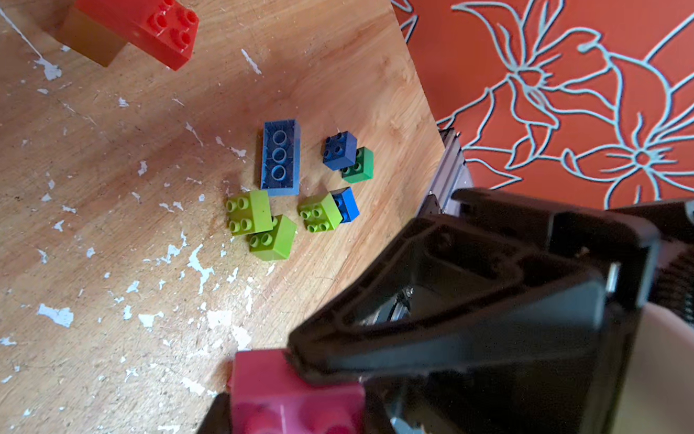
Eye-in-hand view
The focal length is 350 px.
Camera distance of point (3, 66)?
About 17.3 centimeters
What is the range offset of point (362, 19) behind point (155, 39)?
About 32.6 centimeters
What distance separates point (23, 37) from the camera?
About 18.2 centimeters
Give me the depth of point (368, 288).
About 12.5 centimeters
Is point (298, 381) nearer than 4 centimeters to the camera or not? Yes or no?
No
How far from point (23, 37) is point (298, 381)?
About 24.6 centimeters
